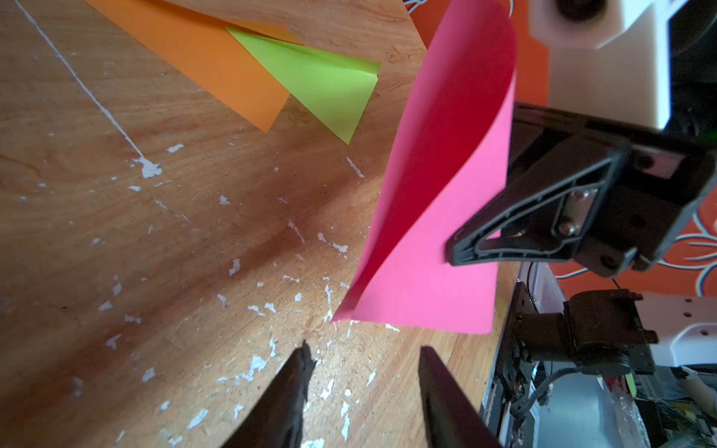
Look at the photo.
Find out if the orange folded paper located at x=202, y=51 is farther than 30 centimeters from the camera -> no
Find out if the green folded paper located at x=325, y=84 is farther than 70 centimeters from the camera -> no
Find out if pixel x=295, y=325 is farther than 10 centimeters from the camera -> yes
